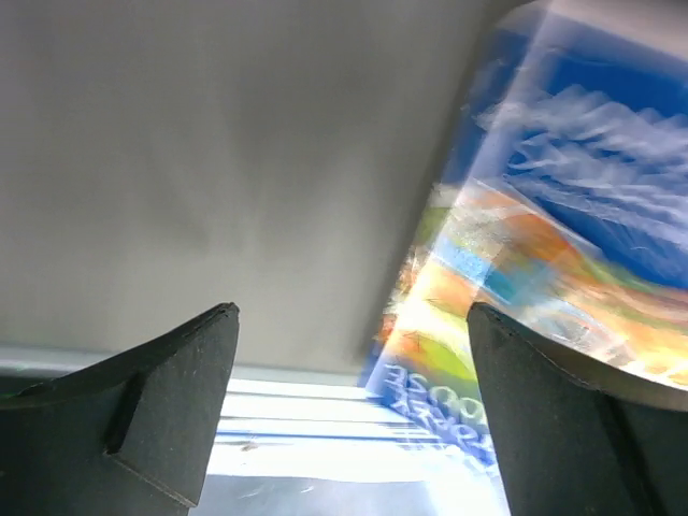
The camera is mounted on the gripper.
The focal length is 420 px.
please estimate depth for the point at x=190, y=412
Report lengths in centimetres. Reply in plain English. The camera is separated from the point at x=190, y=412 by 10.8 centimetres.
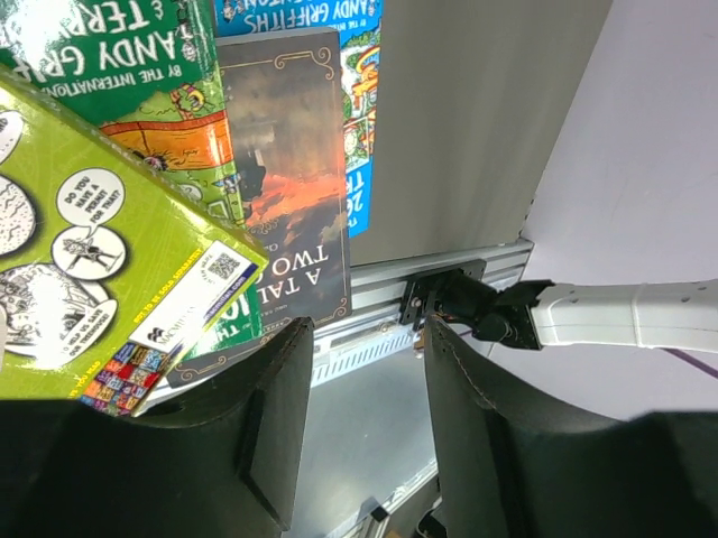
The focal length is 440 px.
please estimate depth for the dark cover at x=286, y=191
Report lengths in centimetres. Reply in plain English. The camera is separated from the dark cover at x=286, y=191 by 27.1 centimetres.
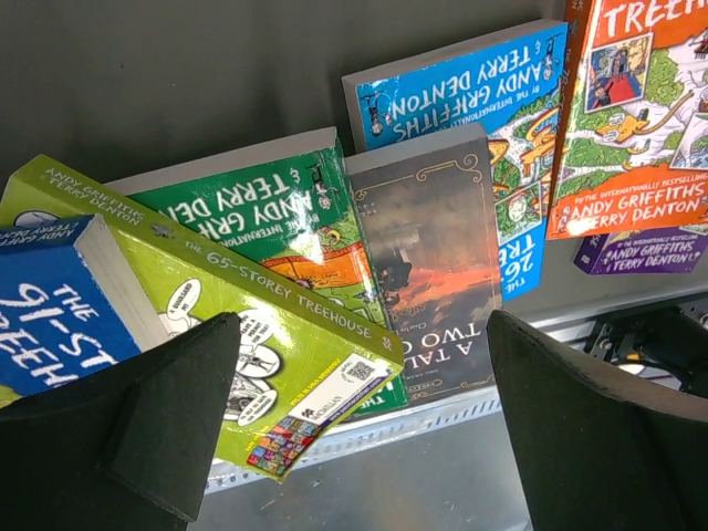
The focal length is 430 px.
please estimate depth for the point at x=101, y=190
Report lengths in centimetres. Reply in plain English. The camera is separated from the point at x=101, y=190 by 18.2 centimetres.
